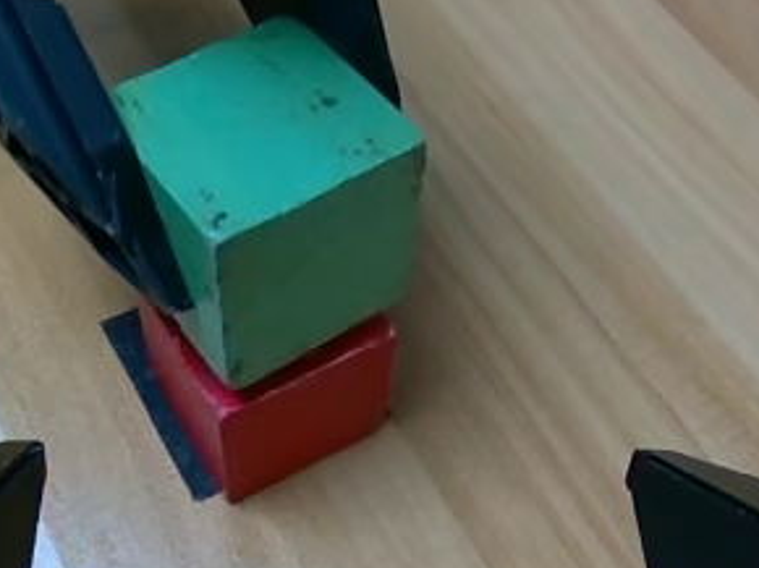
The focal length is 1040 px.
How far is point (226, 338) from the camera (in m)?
0.175
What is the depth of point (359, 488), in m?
0.228
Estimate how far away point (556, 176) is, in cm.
26.9
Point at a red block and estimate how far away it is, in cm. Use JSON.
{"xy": [260, 433], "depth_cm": 20.7}
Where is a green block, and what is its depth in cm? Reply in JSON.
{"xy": [283, 168], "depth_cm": 16.6}
